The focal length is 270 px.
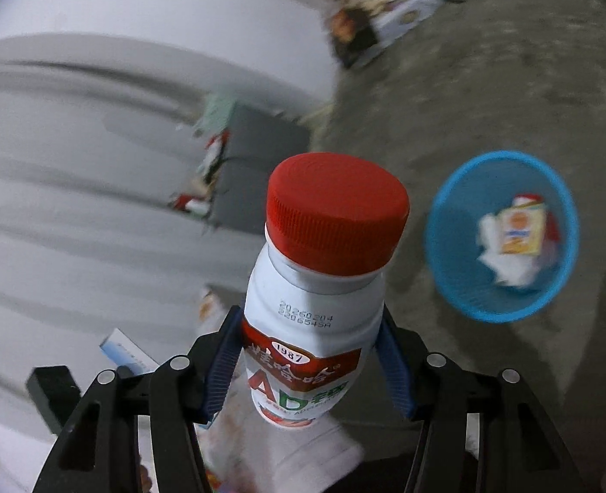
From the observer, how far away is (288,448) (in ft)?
0.823

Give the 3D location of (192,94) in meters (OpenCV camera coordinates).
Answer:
(-0.596, -0.809, 1.173)

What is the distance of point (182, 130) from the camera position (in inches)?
48.08

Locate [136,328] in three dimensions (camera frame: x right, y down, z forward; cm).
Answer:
(-84.9, 41.5, 111.7)

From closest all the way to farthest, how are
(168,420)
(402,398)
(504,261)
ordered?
(168,420) < (402,398) < (504,261)

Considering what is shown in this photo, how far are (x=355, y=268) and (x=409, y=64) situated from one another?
1.042 meters

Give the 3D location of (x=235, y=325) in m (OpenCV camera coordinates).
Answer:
(-0.027, 0.031, 0.100)

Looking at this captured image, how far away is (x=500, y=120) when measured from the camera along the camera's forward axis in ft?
1.582

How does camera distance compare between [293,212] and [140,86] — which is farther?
[140,86]

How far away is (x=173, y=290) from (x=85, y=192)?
64.1 cm

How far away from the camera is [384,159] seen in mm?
829

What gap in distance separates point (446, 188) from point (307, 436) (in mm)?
432

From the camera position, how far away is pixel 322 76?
3.798ft

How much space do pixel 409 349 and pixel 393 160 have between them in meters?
0.820

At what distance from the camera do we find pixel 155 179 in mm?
1163

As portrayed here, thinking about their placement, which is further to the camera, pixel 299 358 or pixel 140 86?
pixel 140 86

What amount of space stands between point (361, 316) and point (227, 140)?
117.3 centimetres

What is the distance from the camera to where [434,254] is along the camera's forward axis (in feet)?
1.290

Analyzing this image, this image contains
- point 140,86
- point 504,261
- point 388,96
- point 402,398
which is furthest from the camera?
point 140,86

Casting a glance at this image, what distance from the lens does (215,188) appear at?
1085 mm

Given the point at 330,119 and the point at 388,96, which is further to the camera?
the point at 330,119

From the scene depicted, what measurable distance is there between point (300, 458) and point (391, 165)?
0.810m

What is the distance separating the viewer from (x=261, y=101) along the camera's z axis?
3.891 ft
